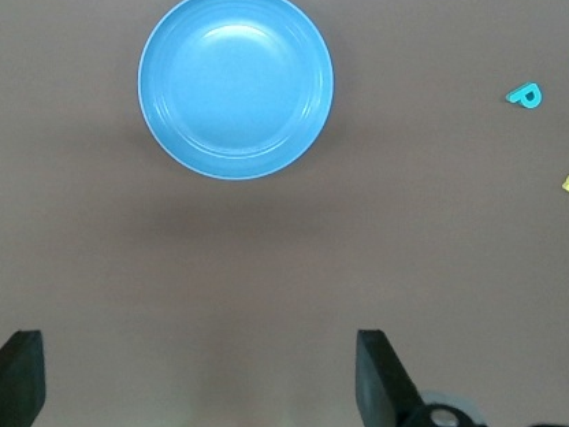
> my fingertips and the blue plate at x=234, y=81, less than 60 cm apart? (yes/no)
Yes.
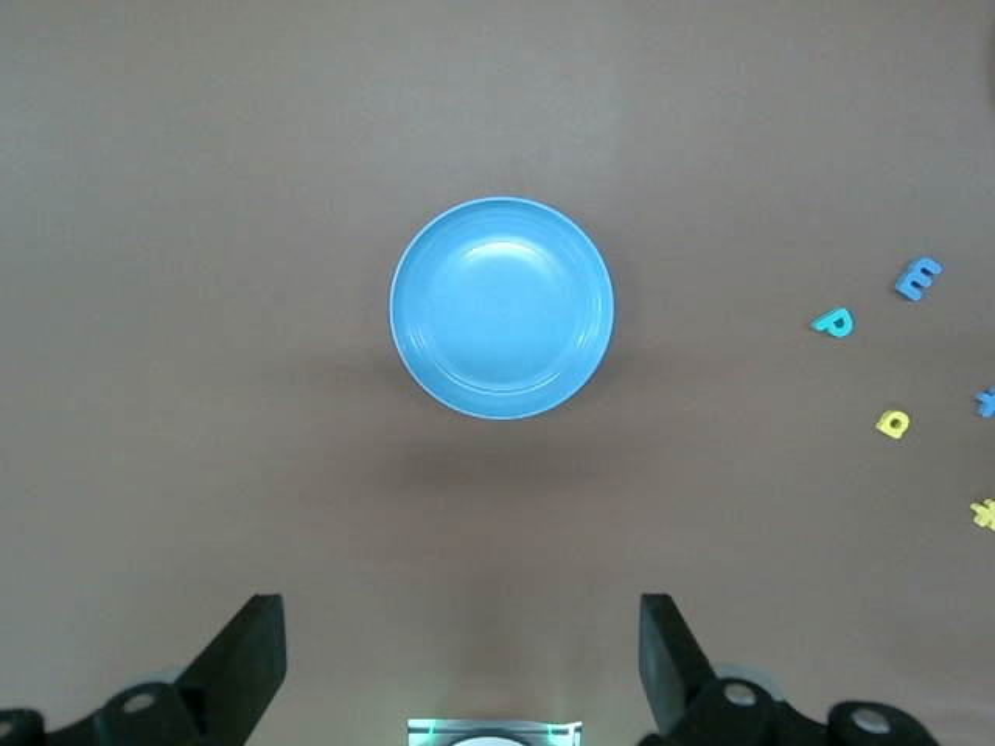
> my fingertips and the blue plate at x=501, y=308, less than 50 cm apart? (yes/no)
Yes.
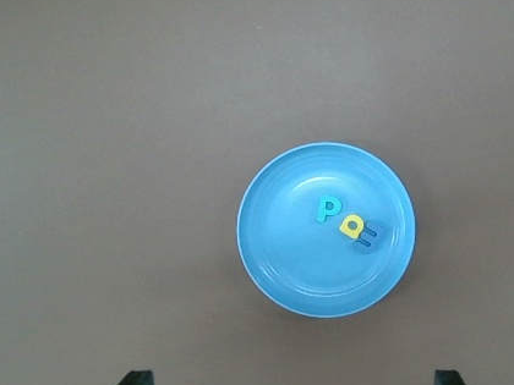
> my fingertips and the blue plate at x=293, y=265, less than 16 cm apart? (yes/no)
No.
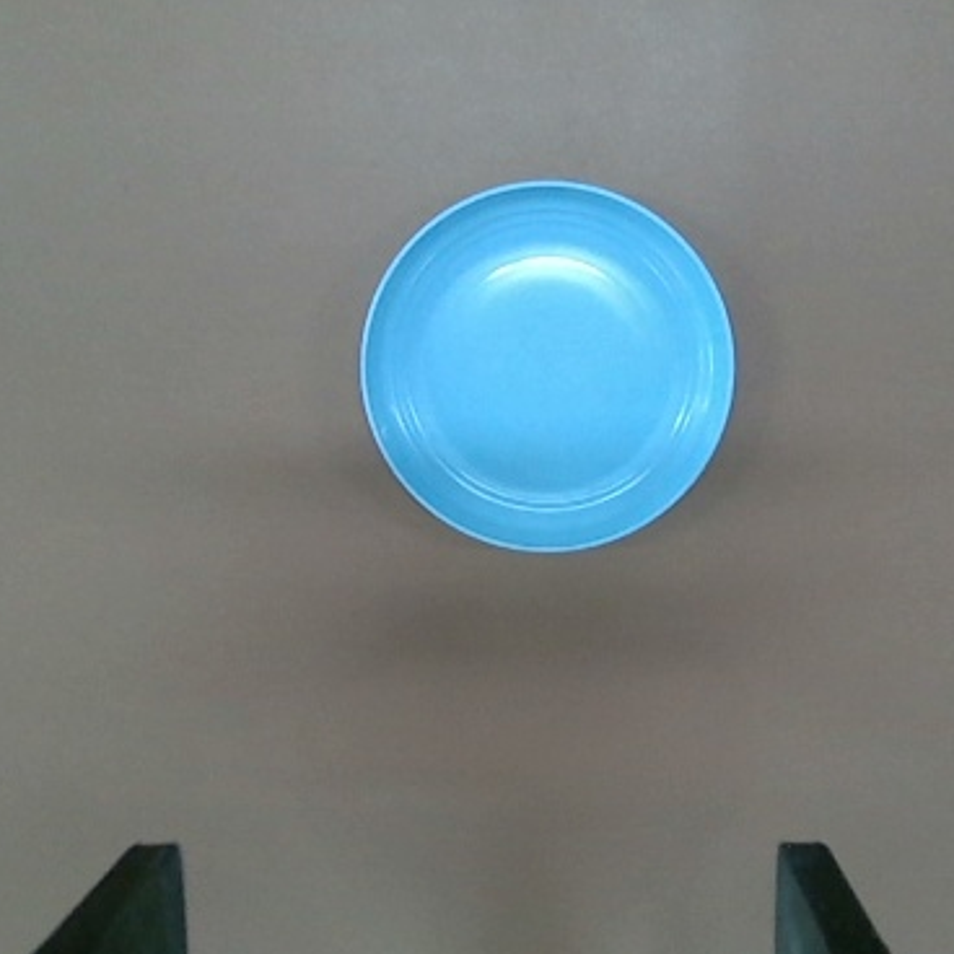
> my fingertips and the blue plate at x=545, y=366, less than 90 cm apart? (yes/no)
Yes.
